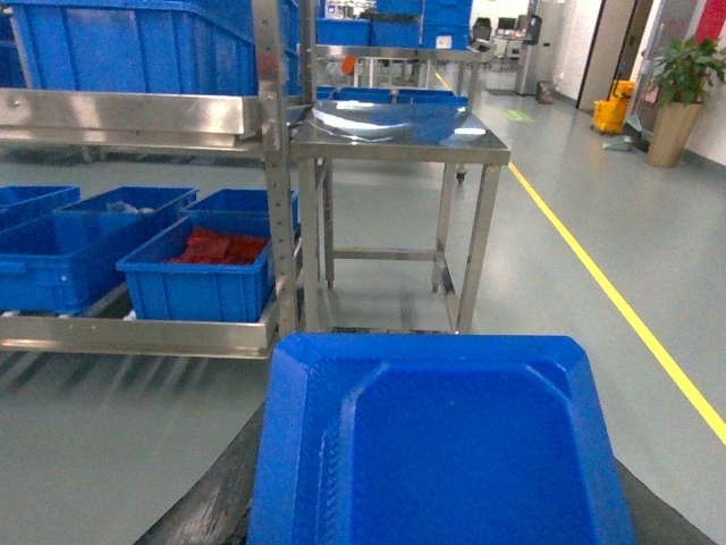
Compute the depth of the blue moulded plastic tray at pixel 436,447 in camera coordinates. Use cm. Use a full sentence. Answer: The range from the camera to the blue moulded plastic tray at pixel 436,447 is 6.3 cm.
I need the actual distance from the blue moulded plastic tray at pixel 436,447 to the spot at pixel 65,296, not the on-screen one. Use cm. Use a full sentence. Answer: The Euclidean distance from the blue moulded plastic tray at pixel 436,447 to the spot at pixel 65,296 measures 140.3 cm.
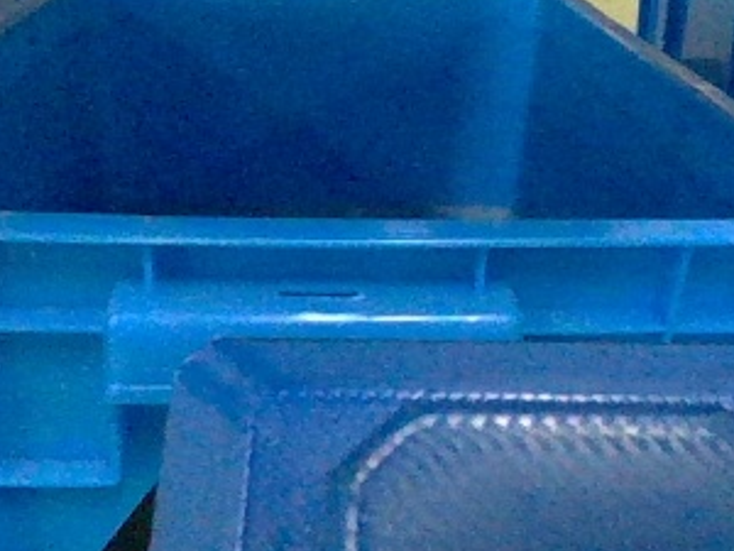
Compute the depth of the spot at pixel 35,77 in camera coordinates. Use cm. Use a full sentence. Answer: The range from the camera to the spot at pixel 35,77 is 51.5 cm.
I need the actual distance from the spot at pixel 720,52 to the spot at pixel 725,23, not the on-screen one. Use cm. Use a full sentence. Answer: The Euclidean distance from the spot at pixel 720,52 to the spot at pixel 725,23 measures 2.6 cm.
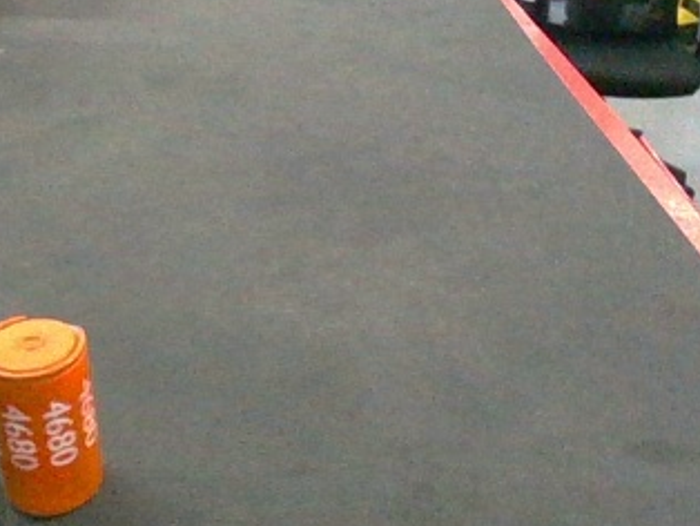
Compute the depth of the spot at pixel 315,108 in camera coordinates. Use cm. Use a full sentence. Answer: The range from the camera to the spot at pixel 315,108 is 91.6 cm.
I need the actual distance from the spot at pixel 315,108 to the spot at pixel 195,286, not the on-screen one. Use cm. Use a full sentence. Answer: The Euclidean distance from the spot at pixel 315,108 to the spot at pixel 195,286 measures 38.4 cm.
